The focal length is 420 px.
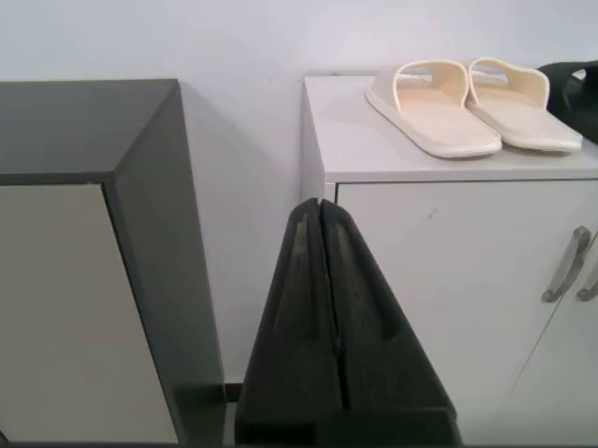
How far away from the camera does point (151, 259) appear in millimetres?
478

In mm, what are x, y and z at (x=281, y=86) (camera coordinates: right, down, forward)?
(-29, -217, 659)

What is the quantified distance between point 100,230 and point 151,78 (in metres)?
0.33

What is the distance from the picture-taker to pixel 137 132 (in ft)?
1.45

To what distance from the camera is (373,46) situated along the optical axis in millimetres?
637

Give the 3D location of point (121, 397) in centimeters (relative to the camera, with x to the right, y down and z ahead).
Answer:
(-25.6, 25.0, 58.0)

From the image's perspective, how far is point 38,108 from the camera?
505mm

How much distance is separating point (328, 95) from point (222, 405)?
863 millimetres

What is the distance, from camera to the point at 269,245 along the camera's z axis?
84.6 centimetres

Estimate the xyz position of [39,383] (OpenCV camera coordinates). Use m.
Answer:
(-0.357, 0.221, 0.551)

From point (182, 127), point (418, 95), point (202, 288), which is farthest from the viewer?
point (202, 288)

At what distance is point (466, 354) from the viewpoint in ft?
1.86

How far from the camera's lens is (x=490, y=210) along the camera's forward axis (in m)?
0.42

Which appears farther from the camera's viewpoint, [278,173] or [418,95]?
[278,173]

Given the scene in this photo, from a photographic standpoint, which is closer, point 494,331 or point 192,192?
point 494,331

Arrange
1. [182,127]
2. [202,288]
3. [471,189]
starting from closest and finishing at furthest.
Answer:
[471,189] < [182,127] < [202,288]

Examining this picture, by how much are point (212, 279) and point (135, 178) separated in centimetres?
49.6

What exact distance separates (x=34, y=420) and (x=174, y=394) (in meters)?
0.23

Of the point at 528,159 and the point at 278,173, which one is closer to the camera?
the point at 528,159

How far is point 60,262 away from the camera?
0.42 metres

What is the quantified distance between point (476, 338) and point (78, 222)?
49.4 cm

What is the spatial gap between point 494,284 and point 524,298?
53mm

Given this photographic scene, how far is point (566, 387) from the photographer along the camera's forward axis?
633 mm
